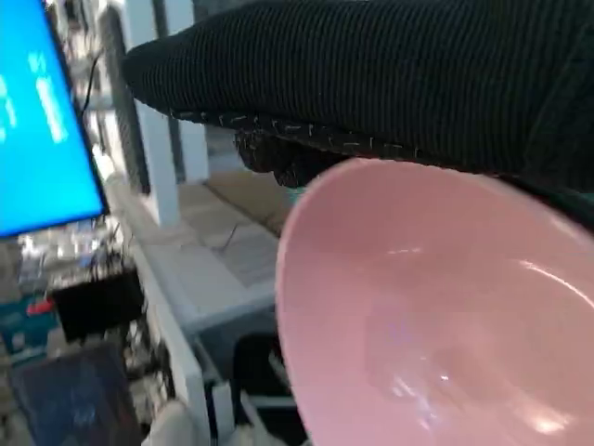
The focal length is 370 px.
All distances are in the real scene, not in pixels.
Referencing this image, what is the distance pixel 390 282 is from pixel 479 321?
0.117 ft

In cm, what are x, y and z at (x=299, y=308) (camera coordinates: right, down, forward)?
(0.1, 3.6, 15.7)

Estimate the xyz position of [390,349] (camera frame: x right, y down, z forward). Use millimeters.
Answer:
(41, 55, 161)

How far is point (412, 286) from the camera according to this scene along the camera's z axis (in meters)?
0.150

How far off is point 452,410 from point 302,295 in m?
0.077

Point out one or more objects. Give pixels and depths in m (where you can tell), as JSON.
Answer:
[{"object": "glove", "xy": [390, 84]}, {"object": "bowl", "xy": [436, 317], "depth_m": 0.152}]

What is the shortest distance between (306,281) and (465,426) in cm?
8.5

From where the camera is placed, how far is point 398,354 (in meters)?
0.161

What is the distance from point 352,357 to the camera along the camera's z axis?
162 mm

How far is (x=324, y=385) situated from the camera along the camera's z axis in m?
0.161

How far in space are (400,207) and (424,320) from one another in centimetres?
5.9

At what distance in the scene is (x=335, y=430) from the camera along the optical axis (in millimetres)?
158

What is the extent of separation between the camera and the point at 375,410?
0.524 feet

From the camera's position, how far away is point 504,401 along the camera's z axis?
0.454 ft

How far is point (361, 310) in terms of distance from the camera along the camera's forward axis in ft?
0.525
